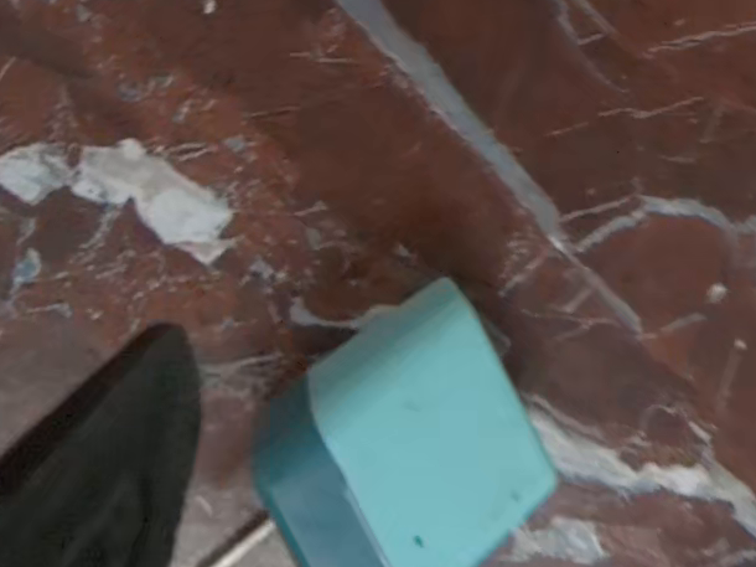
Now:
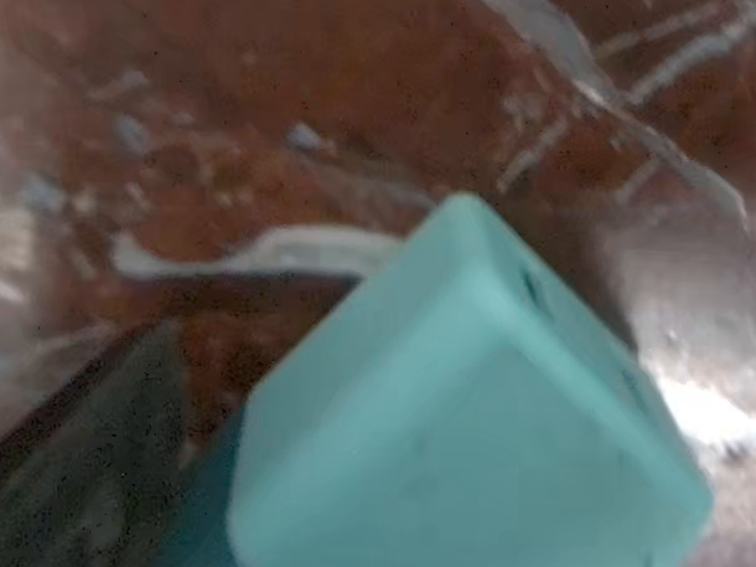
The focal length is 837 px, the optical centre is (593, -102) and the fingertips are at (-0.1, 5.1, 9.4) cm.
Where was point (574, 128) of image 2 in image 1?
[545, 263]
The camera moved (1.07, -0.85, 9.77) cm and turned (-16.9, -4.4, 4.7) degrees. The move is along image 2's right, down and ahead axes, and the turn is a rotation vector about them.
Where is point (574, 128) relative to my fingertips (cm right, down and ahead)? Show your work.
In image 1: (545, 263)
Lens distortion: small, but non-square pixels can throw off triangulation
Depth by eye ~ 10.7 cm
Right of the camera ~ -0.2 cm
Down from the camera ~ 2.7 cm
Offset = (right, down, depth) - fingertips = (-0.2, 2.7, 10.7) - (-0.1, 5.1, 9.4) = (-0.1, -2.4, 1.3) cm
Between the fingers? no
